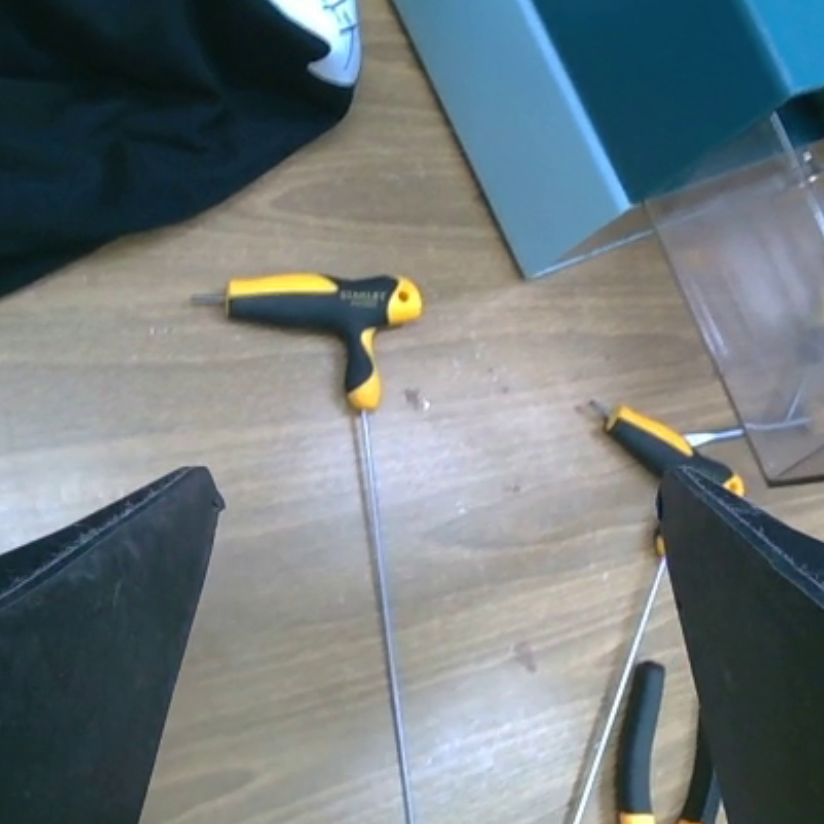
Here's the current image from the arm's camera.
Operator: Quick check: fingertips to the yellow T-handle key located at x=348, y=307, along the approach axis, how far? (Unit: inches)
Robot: 5.7in.
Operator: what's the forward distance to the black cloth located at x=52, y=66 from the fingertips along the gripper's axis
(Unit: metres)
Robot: 0.173m.
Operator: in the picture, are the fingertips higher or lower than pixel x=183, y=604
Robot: Higher.
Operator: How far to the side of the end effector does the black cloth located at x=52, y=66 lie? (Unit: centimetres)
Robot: 13.3cm to the left.
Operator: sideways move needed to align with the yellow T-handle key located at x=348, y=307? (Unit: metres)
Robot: 0.040m to the left.
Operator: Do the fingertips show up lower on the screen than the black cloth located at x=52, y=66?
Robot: Yes.
